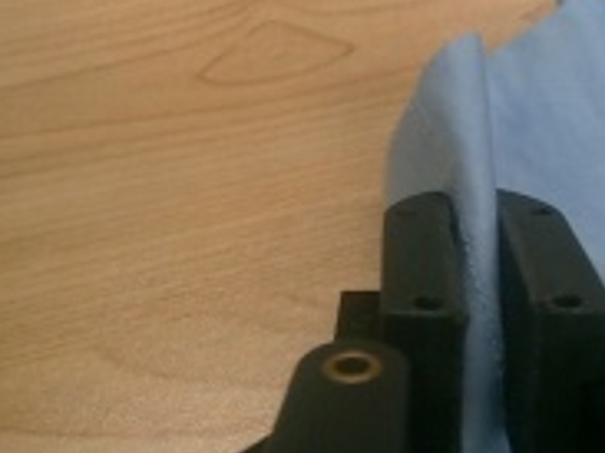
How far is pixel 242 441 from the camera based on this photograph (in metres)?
0.110

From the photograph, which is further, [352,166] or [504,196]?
[352,166]

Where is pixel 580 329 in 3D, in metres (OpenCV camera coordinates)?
(0.028, 0.010, 0.070)

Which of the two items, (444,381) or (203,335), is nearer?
(444,381)

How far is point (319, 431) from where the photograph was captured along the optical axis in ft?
0.202

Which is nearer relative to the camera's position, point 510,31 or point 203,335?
point 203,335

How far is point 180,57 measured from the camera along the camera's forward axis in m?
0.146

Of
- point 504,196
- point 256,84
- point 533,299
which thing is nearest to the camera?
point 533,299

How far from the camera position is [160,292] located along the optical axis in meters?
0.123

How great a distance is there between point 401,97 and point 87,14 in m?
0.068

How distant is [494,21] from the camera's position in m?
0.146

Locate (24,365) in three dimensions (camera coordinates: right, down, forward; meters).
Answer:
(-0.043, 0.022, 0.119)

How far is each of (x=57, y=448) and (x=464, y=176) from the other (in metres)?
0.072

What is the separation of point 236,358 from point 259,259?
1.7cm

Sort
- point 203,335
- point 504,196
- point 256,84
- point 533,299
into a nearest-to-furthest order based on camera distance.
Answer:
point 533,299 → point 504,196 → point 203,335 → point 256,84

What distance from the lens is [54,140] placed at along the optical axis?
0.138m

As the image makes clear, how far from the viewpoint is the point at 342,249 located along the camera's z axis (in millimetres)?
124

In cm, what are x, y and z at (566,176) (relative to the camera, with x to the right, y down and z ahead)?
(4.4, -0.8, 11.4)

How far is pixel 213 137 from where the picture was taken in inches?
5.37

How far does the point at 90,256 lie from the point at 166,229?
0.043 feet

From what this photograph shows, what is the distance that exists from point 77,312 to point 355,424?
0.073 m

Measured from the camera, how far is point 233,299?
0.121 meters
